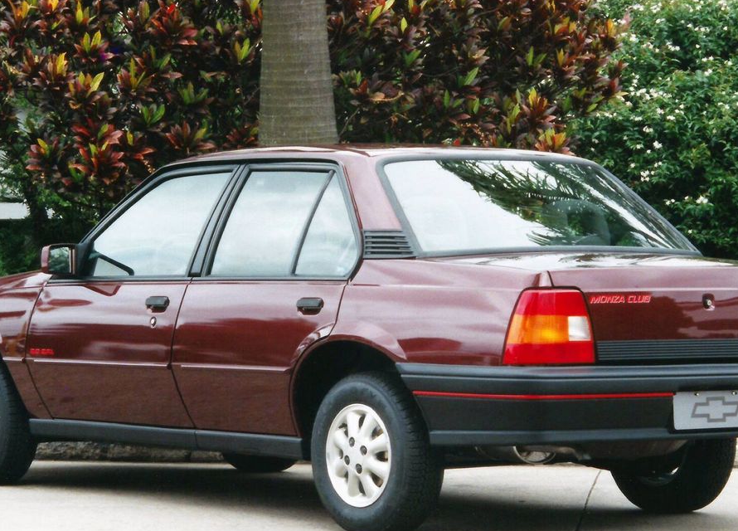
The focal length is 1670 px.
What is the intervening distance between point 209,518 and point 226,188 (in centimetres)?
152

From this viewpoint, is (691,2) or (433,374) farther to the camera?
(691,2)

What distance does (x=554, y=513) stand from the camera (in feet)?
25.5

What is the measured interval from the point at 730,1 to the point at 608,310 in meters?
13.1

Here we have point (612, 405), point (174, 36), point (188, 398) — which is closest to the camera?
point (612, 405)

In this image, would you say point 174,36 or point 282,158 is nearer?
point 282,158

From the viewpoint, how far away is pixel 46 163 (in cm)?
1180

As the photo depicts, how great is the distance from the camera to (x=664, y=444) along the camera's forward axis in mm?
6690

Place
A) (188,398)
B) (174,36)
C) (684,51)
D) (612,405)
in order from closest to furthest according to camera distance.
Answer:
(612,405), (188,398), (174,36), (684,51)

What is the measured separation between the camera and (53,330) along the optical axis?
8259 mm

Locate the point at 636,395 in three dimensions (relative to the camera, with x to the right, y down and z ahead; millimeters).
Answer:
(1009, 490, 6307)

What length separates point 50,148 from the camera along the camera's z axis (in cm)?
1176

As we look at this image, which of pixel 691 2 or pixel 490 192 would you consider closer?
pixel 490 192

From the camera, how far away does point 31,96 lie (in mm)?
12059

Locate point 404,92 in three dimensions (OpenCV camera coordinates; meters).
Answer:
(0.26, -1.28, 12.34)

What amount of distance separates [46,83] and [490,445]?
6.28 meters

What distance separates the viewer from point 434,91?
491 inches

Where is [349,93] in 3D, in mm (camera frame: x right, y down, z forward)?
(-145, -1279, 12424)

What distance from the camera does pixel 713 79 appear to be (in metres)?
17.8

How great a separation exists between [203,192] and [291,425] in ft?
4.47

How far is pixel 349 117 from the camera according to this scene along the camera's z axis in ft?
41.1

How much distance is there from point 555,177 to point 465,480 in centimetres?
221

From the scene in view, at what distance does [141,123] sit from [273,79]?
3.64ft
